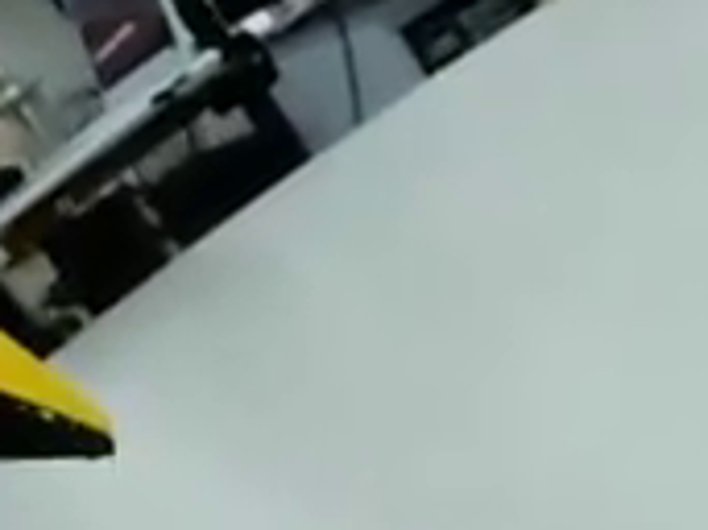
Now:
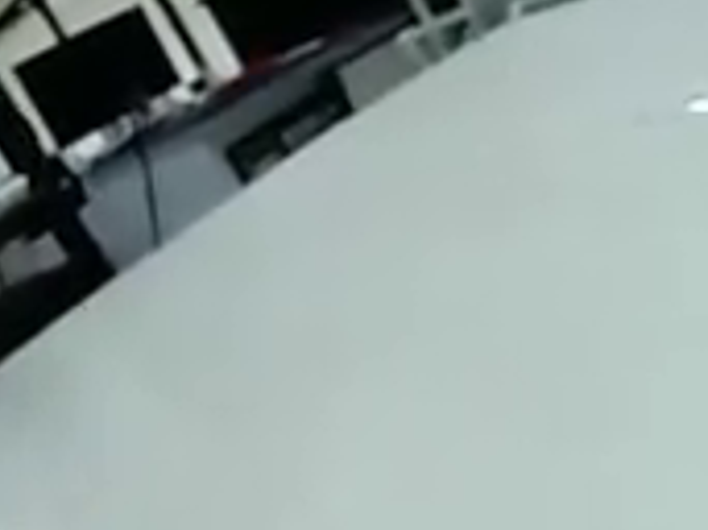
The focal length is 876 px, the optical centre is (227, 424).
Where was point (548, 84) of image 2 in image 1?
out of view
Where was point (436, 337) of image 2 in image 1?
[701, 244]
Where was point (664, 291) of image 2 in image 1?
out of view
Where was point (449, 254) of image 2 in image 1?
[696, 153]
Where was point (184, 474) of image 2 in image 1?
[431, 377]
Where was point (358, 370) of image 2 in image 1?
[617, 274]
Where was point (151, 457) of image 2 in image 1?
[387, 356]
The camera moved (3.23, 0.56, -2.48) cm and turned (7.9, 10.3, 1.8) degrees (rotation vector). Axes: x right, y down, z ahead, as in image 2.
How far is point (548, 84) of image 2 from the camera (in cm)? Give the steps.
In image 1: out of view, so can't triangulate
Depth ~ 60.2 cm
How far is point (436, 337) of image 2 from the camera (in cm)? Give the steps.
In image 1: (701, 244)
Lens distortion: too large to triangulate
Depth ~ 31.9 cm
